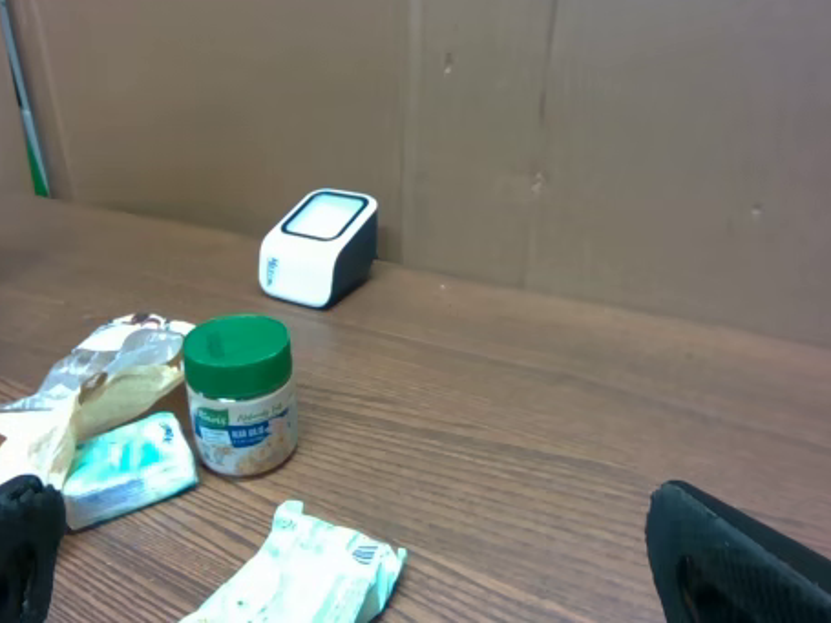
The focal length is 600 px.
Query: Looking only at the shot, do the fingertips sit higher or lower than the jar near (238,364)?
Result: The fingertips are lower in the shot.
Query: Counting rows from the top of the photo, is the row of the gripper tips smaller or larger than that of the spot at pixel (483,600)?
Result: The row number is smaller for the gripper tips.
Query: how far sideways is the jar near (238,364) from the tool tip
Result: Estimate: 7.4 centimetres to the left.
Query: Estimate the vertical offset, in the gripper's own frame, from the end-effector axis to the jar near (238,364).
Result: The gripper should go 10.7 centimetres down.
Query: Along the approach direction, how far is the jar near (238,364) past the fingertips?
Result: 21.9 centimetres from the fingertips.
